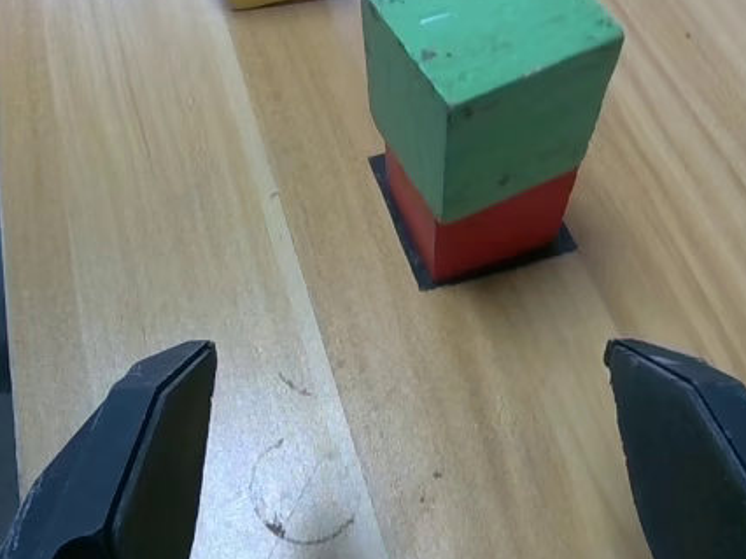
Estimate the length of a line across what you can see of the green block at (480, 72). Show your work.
Real size ≈ 6.3 cm
Edges: (374, 120), (611, 15)
Size in the image = √((611 − 374)² + (120 − 15)²) = 259 px
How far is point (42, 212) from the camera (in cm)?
22.6
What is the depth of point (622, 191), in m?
0.21
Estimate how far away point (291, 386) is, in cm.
19.3
